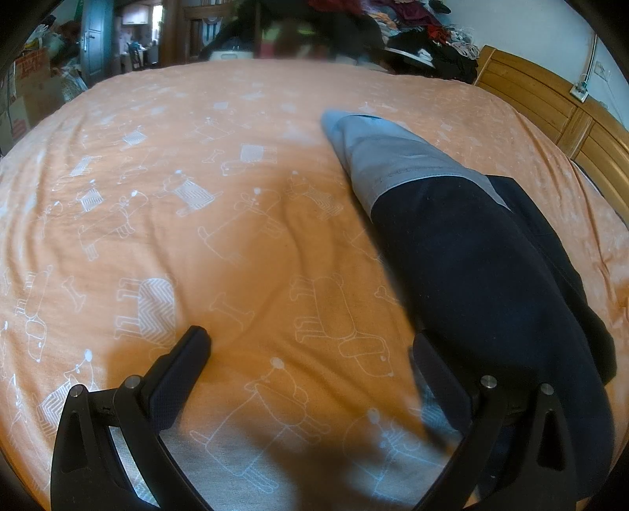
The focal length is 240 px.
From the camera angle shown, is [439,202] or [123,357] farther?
[439,202]

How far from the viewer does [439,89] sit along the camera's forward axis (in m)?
0.658

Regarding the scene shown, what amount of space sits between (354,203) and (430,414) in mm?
153

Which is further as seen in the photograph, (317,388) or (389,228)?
(389,228)

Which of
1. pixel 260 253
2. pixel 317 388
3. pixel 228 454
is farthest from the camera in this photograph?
pixel 260 253

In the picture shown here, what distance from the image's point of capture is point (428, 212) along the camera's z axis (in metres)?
0.128

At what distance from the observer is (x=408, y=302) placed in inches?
5.30

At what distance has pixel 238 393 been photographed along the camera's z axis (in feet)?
0.293

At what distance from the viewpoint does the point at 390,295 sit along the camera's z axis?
137 millimetres

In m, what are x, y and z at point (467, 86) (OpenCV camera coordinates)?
(0.700, -0.786, 0.719)

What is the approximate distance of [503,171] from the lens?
10.58 inches

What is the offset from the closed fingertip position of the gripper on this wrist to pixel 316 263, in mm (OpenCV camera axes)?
(2, -32, 11)

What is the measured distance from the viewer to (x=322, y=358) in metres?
0.105

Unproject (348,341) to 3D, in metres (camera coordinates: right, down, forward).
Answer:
(0.018, 0.041, 0.114)

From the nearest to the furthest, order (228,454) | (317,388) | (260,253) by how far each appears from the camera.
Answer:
(228,454), (317,388), (260,253)

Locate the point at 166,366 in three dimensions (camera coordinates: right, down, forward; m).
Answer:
(-0.053, 0.039, 0.070)

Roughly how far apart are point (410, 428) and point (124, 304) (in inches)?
6.28

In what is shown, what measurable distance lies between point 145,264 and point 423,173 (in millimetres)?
187

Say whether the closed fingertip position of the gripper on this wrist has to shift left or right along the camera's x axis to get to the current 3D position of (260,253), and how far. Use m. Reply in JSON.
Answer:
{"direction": "left", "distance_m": 0.030}

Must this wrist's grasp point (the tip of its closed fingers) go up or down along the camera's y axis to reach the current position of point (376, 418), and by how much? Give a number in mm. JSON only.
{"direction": "down", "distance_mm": 38}

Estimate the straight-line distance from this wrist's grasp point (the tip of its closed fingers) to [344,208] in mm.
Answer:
91

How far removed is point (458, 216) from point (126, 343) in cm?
19.0

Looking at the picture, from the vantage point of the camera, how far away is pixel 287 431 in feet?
0.270

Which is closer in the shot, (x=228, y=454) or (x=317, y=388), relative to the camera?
(x=228, y=454)

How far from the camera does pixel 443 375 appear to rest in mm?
73

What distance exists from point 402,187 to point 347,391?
0.407 feet

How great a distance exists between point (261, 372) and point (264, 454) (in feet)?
0.123
